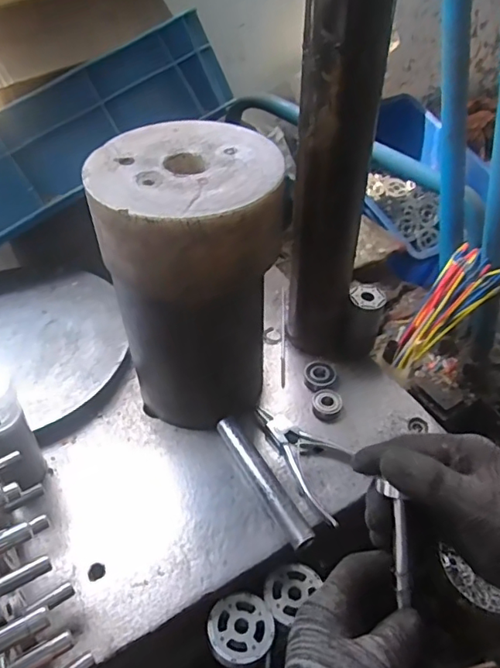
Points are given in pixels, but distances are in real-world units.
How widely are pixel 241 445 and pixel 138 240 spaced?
8.80 inches

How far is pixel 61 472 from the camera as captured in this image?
1.626 ft

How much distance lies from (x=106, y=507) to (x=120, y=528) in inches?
1.01

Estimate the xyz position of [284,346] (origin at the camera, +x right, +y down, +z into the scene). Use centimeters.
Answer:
(3.9, 1.5, 60.4)

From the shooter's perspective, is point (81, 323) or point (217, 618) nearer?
point (217, 618)

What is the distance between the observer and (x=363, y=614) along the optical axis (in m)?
0.338

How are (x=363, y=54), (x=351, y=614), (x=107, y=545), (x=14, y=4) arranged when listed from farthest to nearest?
1. (x=14, y=4)
2. (x=107, y=545)
3. (x=363, y=54)
4. (x=351, y=614)

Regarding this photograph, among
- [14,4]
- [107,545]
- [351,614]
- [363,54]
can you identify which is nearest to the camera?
[351,614]

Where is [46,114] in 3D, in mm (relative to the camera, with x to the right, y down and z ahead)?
(-233, -251, 604)

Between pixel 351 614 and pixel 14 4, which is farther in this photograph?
pixel 14 4

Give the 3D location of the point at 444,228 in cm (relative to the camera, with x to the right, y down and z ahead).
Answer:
(22.4, -12.2, 60.8)

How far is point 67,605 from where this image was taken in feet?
1.348

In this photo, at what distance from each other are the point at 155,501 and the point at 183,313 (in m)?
0.184

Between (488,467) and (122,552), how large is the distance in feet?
0.973

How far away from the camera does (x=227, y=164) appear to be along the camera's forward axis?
389mm

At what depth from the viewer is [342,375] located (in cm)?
57.0

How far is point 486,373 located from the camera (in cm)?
67.6

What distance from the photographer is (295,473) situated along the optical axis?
1.588 feet

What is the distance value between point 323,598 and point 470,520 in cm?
10.3

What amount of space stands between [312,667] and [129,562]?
19.3cm

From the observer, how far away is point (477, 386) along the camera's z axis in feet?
2.194

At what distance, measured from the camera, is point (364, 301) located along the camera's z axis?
1.814 feet

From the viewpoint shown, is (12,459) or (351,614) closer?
(351,614)
